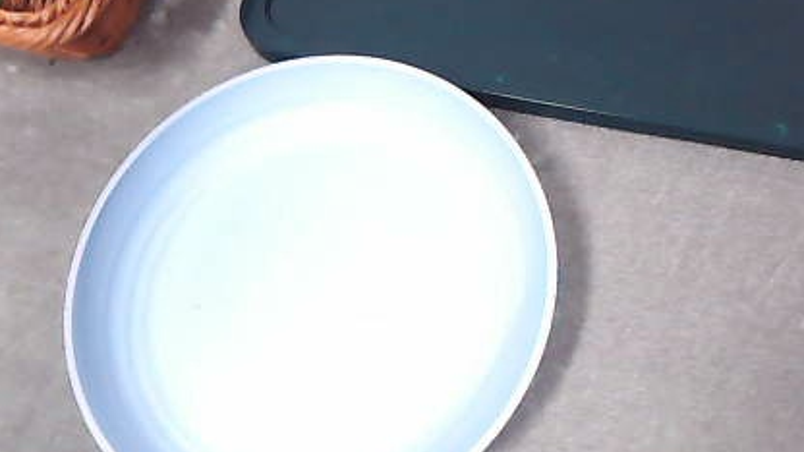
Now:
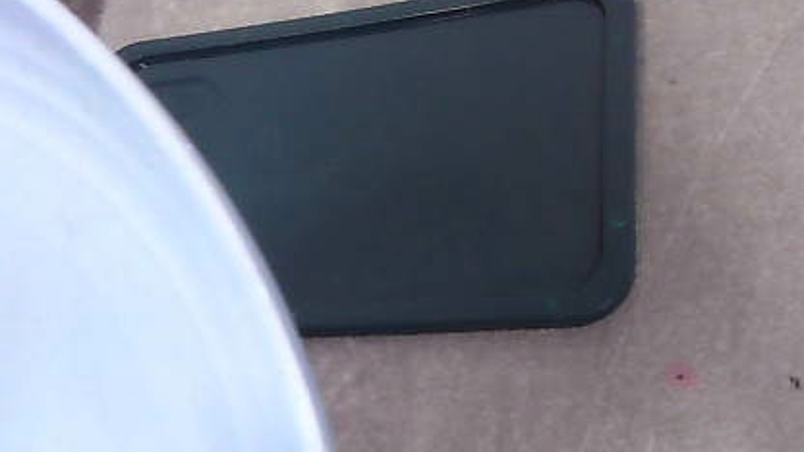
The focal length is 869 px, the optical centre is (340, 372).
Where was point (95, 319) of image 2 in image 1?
out of view
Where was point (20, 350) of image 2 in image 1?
out of view
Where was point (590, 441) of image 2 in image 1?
[781, 275]
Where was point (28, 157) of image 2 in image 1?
out of view
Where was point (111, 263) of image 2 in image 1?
out of view
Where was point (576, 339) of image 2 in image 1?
[795, 172]
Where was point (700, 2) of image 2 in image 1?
out of view
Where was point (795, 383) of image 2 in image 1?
out of view
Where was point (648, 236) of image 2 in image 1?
out of view
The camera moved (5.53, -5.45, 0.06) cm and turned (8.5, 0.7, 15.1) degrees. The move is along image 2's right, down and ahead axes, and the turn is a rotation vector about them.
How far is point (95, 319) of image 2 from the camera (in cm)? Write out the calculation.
In image 1: out of view, so can't triangulate
Estimated depth ≈ 15.4 cm
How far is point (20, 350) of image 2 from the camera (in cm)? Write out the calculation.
In image 1: out of view, so can't triangulate
Estimated depth ≈ 16.3 cm
